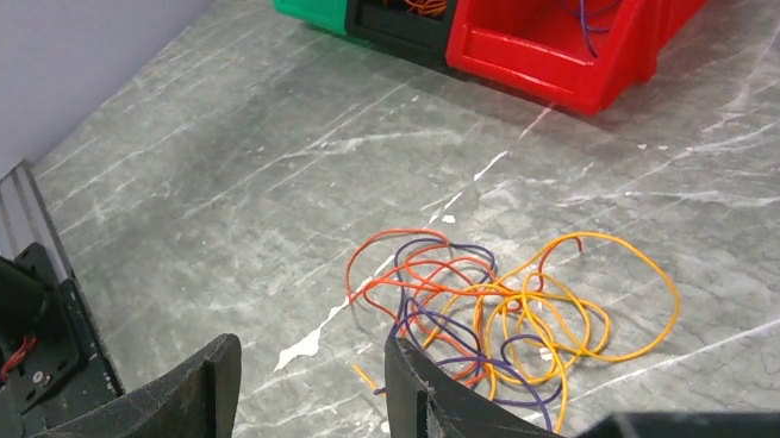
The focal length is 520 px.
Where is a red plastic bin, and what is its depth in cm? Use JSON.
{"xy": [517, 41], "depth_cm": 33.2}
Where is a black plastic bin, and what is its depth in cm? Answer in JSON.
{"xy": [384, 24], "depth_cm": 41.9}
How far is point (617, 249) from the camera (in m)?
0.286
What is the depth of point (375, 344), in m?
0.320
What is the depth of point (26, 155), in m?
0.672
